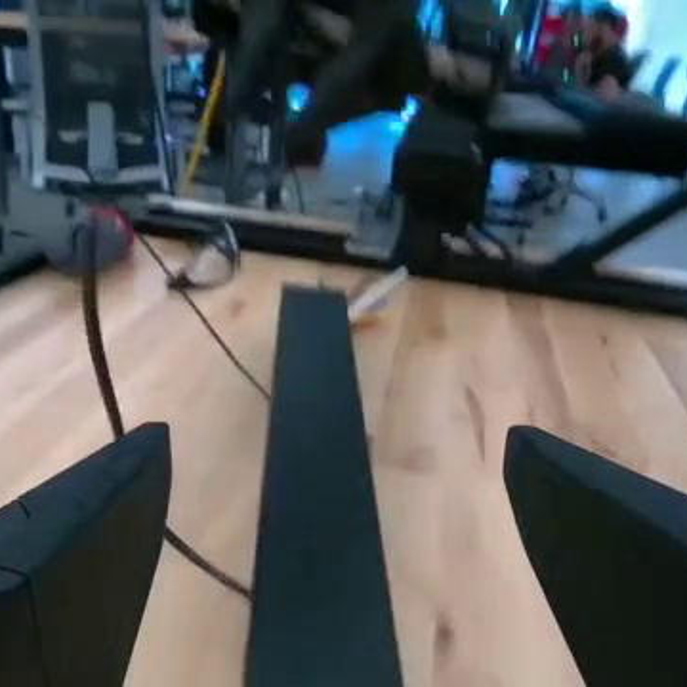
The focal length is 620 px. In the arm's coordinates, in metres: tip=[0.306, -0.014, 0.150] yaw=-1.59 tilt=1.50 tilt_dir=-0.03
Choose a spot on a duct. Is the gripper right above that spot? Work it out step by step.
Duct: pixel (315, 439)
Where the gripper would land: below the image
Error right in the image ≈ 0.008 m
Error up in the image ≈ 0.145 m
Image right, in the arm's axes = (cos(yaw), sin(yaw)) = (cos(-1.59), sin(-1.59)) = (-0.019, -1.000)
Image up, in the arm's axes = (-sin(yaw), cos(yaw)) = (1.000, -0.019)
Move = error right × image right + error up × image up = 0.008 × (-0.019, -1.000) + 0.145 × (1.000, -0.019) = (0.145, -0.011) m
Goal = tip + move = (0.306, -0.014) + (0.145, -0.011) = (0.451, -0.025) m
Length of the move = √(0.145² + (-0.011)²) = 0.145 m
Lined up (within 0.02 m)? 0.145 ≥ 0.02, so no
